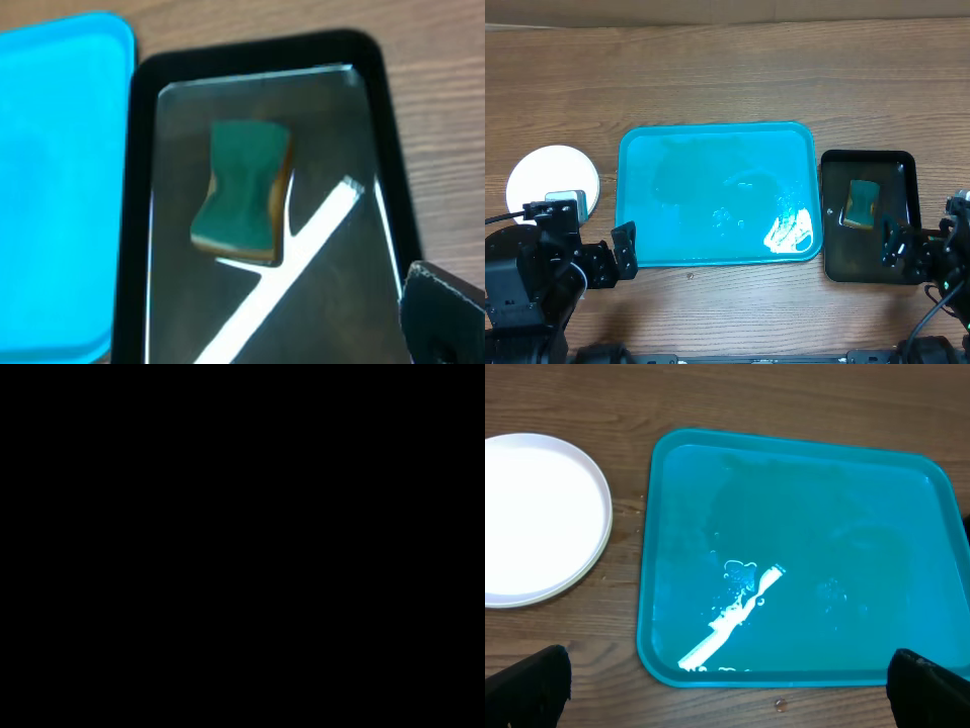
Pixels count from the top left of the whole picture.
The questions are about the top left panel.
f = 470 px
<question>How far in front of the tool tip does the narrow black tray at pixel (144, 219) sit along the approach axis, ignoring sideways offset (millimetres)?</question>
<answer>214 millimetres</answer>
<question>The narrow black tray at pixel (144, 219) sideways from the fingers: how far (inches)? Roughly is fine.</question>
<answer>left 1 inch</answer>
